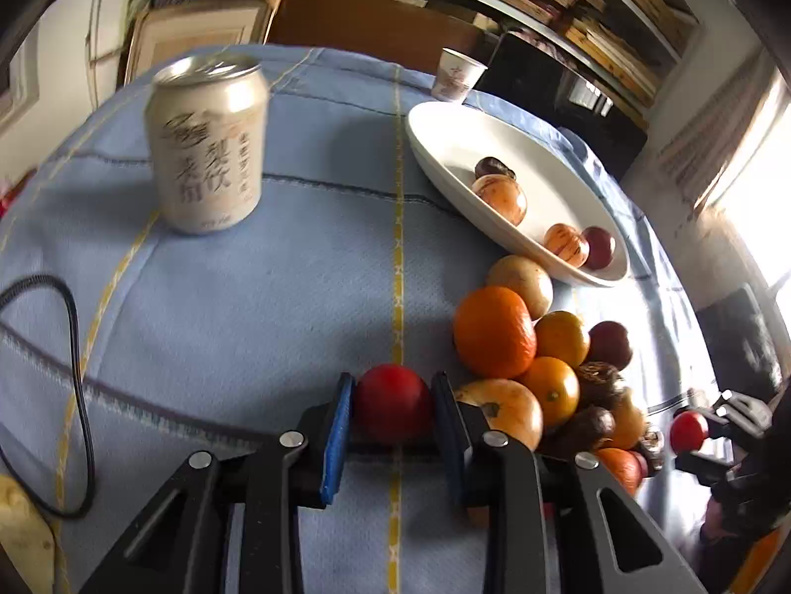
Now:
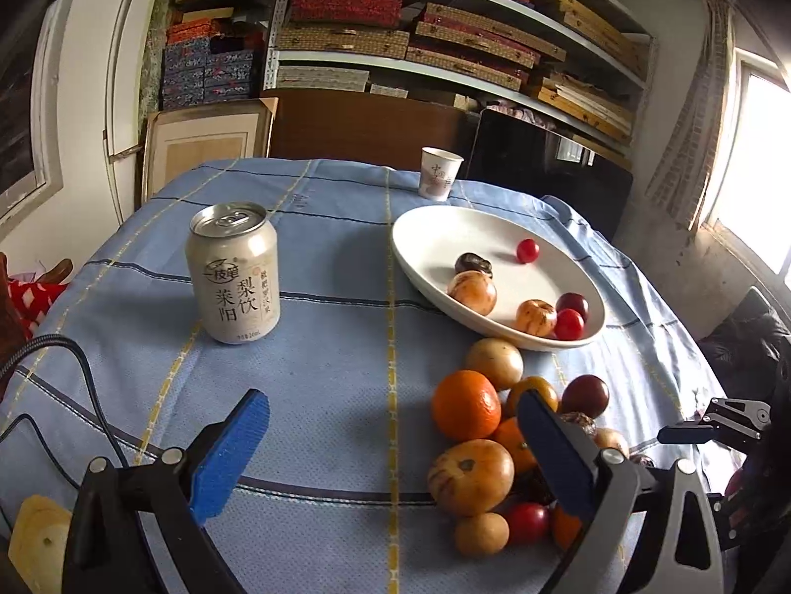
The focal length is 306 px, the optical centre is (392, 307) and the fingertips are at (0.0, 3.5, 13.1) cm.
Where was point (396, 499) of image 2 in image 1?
[399, 453]
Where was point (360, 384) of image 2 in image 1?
[358, 292]
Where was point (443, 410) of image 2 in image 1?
[470, 331]
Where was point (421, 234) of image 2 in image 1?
[439, 127]
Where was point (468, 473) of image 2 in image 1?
[492, 420]
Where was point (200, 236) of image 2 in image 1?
[164, 88]
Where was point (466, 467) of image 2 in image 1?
[489, 412]
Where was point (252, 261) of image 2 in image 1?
[229, 118]
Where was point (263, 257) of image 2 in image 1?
[245, 114]
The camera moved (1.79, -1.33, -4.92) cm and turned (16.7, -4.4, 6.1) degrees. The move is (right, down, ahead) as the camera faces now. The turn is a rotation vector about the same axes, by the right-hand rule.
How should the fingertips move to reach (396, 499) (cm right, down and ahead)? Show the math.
Same point in image 1: (399, 453)
Lens distortion: too large to triangulate
Depth ≈ 14.7 cm
Right of the camera ≈ 0.2 cm
Down from the camera ≈ 10.7 cm
From the fingertips = (right, down, depth) − fingertips = (0.2, 10.7, 14.7) − (0.0, 3.5, 13.1) = (0.2, 7.2, 1.6) cm
Between the fingers? no
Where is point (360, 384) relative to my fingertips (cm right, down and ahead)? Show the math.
Same point in image 1: (358, 292)
Lens distortion: small
Without the rotation = (358, 292) rotated by (-16.7, 4.4, -6.1) degrees = (385, 385)
Disparity in x = 385 − 360 = 25 px
Pixels from centre = 385 − 392 = -7 px
Depth = (focal length × move right − pixels from centre × move ahead) / disparity = (306 × 1.79 − (-7) × (-4.92)) / 25 = (547.74 − 34.44) / 25 = 513.3 / 25 = 20.5 cm
Right of the camera = (x − centre x) × depth / focal length = (360 − 392) × 20.5 / 306 = -2.1 cm
Down from the camera = (y − centre y) × depth / focal length = (384 − 307) × 20.5 / 306 = 5.2 cm
From the fingertips = (right, down, depth) − fingertips = (-2.1, 5.2, 20.5) − (0.0, 3.5, 13.1) = (-2.1, 1.7, 7.4) cm
Between the fingers? no
